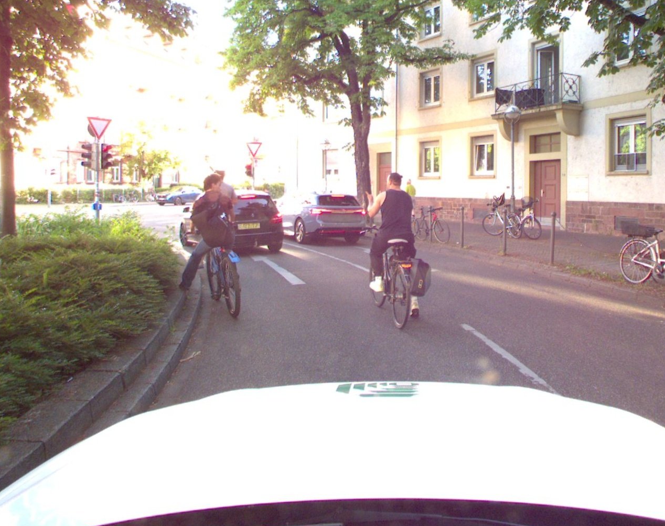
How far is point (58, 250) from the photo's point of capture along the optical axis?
6.28 m

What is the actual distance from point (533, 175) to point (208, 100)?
53805 millimetres

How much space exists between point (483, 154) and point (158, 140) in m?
37.8

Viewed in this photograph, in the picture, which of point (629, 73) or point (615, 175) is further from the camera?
point (615, 175)

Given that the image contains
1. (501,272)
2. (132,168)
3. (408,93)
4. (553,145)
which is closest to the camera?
(501,272)

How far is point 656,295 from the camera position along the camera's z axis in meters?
6.92

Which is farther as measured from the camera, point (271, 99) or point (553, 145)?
point (271, 99)

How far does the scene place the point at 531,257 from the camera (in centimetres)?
1067

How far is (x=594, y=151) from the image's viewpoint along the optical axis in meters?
14.5

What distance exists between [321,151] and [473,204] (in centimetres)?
1043

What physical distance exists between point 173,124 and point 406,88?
3400 centimetres

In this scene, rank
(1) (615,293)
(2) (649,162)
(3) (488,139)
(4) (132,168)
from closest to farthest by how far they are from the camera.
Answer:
1. (1) (615,293)
2. (2) (649,162)
3. (3) (488,139)
4. (4) (132,168)

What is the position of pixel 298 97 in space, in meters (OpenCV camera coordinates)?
(-1.52, -7.52, 22.84)

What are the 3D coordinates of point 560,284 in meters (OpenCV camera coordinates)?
(3.77, 0.33, 8.19)

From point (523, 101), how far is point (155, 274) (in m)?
13.8

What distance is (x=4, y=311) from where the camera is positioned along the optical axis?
381 cm

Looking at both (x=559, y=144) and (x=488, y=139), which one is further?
(x=488, y=139)

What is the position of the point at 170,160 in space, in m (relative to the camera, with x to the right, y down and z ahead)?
(-15.53, -10.03, 49.98)

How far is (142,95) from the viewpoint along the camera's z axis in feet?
176

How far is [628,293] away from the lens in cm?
734

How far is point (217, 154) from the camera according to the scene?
6435 cm

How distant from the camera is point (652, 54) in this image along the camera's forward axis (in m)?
7.23

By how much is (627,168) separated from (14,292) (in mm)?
14777
